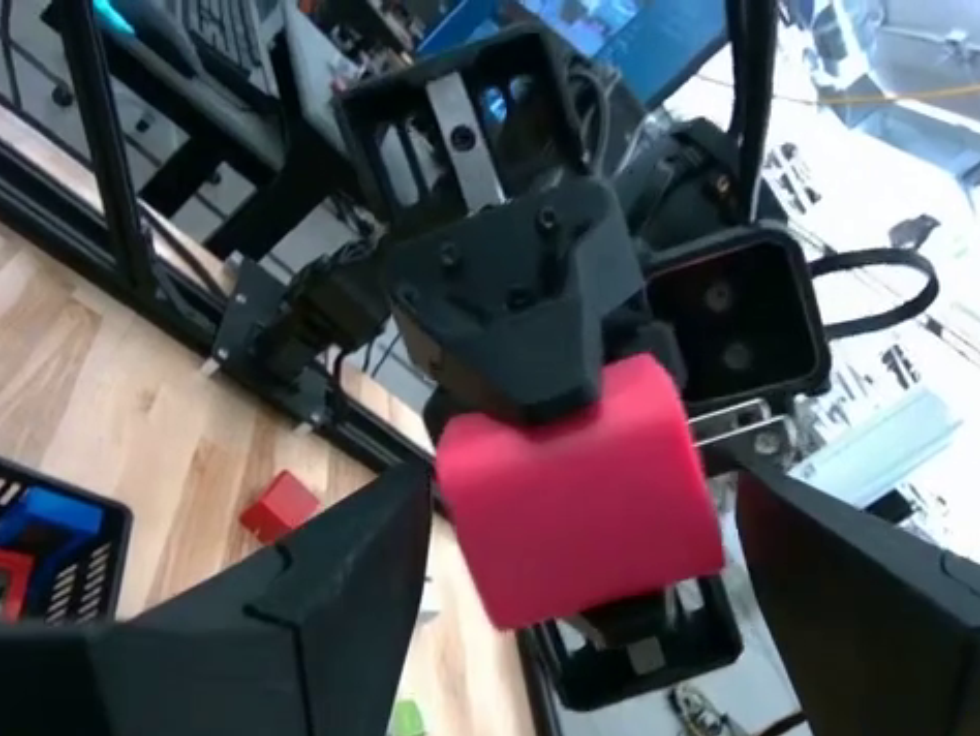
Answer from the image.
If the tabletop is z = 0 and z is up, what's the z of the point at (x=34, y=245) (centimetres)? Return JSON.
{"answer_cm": 0.0}
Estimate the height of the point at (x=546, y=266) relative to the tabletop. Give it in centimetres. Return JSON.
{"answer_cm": 35.1}
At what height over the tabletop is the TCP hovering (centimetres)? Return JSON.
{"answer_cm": 34.0}
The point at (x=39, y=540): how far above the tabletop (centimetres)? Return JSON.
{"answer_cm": 5.1}
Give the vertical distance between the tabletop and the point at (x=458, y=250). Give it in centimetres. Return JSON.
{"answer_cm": 33.8}
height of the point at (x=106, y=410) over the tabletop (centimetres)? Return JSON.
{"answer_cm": 0.0}
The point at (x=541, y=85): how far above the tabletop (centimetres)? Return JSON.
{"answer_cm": 37.4}
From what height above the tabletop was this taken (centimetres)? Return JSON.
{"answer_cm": 37.2}
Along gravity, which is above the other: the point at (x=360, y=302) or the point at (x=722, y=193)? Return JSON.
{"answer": "point at (x=722, y=193)"}
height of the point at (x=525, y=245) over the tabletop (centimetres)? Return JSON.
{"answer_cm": 35.0}
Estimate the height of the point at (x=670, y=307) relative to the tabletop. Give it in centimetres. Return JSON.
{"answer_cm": 36.5}
